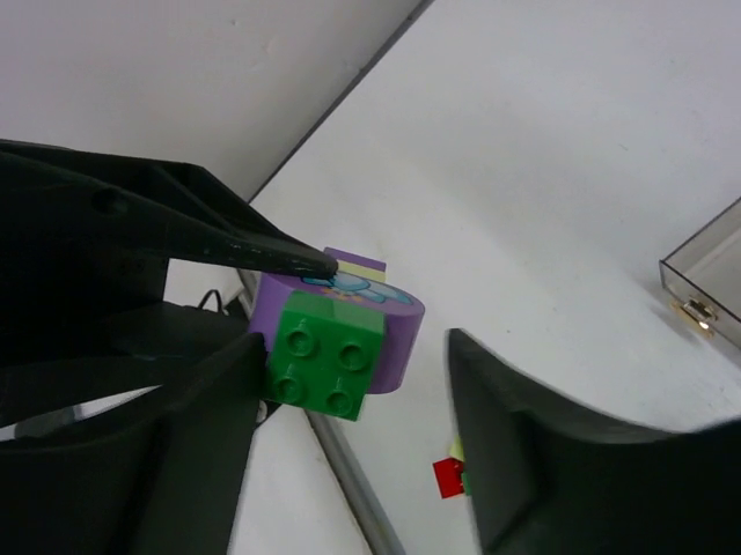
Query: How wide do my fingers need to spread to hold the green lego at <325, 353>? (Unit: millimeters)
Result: 31 millimeters.
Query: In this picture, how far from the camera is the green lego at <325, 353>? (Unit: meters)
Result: 0.140 meters.
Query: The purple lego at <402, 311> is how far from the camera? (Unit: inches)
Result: 6.5 inches.
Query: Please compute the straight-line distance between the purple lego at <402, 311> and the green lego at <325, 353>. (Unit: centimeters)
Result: 3.7 centimeters.
